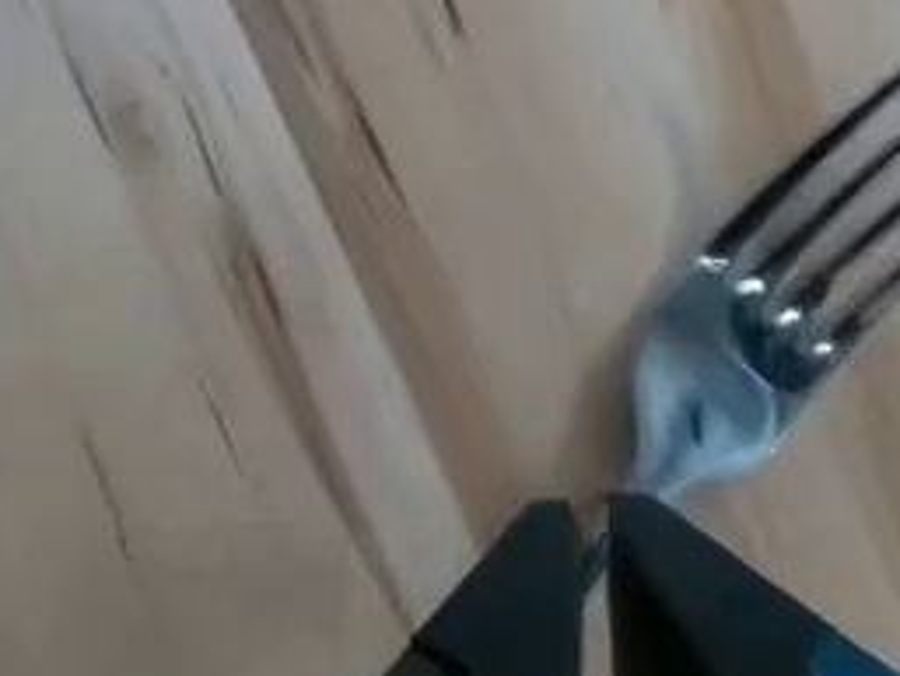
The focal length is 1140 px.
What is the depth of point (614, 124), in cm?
13.1
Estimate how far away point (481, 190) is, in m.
0.129
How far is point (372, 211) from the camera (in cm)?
12.7
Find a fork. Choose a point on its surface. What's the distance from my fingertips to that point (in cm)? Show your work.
Where the fingertips would meet: pixel (593, 546), depth ≈ 10.9 cm
Fork: pixel (800, 274), depth ≈ 13.5 cm
Forward = object depth - fingertip depth = 13.5 - 10.9 = 2.6 cm
Right of the fingertips ≈ 2.7 cm
Down from the fingertips ≈ -2.8 cm
Total distance = sqrt(forward^2 + right^2 + down^2) = sqrt(2.6^2 + 2.7^2 + (-2.8)^2) = 4.7 cm
